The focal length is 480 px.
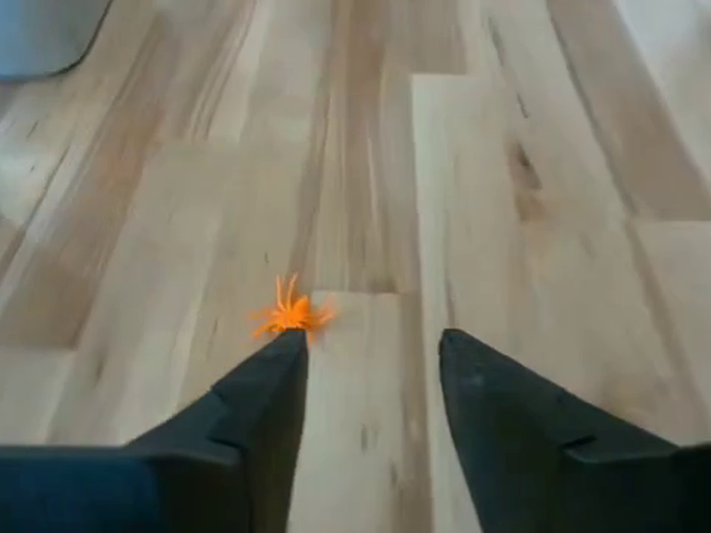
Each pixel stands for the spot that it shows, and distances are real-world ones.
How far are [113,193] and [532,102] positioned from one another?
0.22 m

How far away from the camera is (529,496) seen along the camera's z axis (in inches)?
2.72

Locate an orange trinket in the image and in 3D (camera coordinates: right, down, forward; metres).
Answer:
[289, 313], at (-0.026, 0.018, 0.189)

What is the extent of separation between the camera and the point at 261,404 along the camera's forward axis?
0.223 ft

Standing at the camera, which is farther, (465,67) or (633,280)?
(465,67)

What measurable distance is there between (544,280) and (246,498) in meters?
0.17

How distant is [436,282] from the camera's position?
0.20 meters

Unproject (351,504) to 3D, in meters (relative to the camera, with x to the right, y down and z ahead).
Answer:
(-0.001, 0.076, 0.152)

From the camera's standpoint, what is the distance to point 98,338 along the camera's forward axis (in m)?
0.18

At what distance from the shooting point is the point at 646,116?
0.835ft

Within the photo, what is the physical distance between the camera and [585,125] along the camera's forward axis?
0.25m

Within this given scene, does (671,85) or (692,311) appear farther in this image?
(671,85)

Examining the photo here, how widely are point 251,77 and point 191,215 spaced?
0.10 meters

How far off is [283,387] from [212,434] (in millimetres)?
17

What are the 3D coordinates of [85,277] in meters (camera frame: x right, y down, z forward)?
(-0.114, 0.005, 0.197)

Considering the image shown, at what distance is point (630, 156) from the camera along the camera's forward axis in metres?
0.24

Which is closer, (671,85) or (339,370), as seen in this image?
(339,370)

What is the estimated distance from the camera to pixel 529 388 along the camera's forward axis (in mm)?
77
